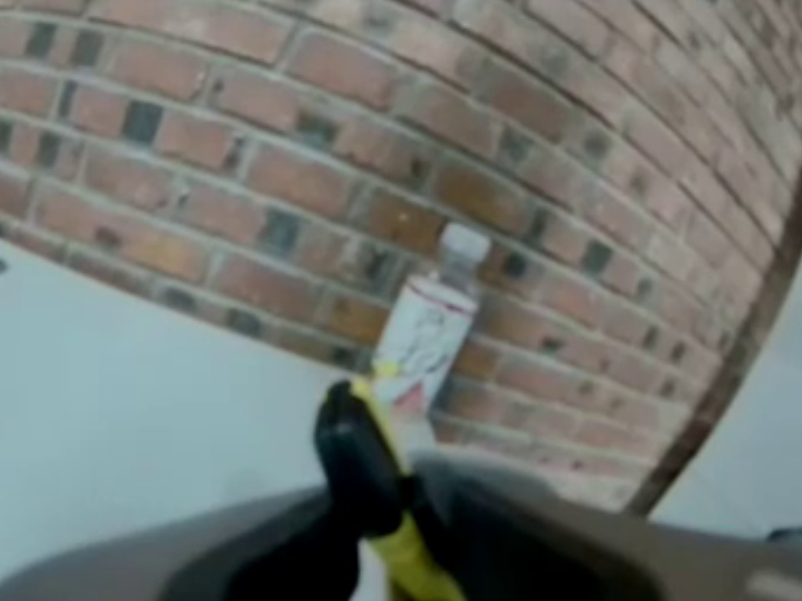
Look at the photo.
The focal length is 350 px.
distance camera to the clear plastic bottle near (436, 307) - 281mm
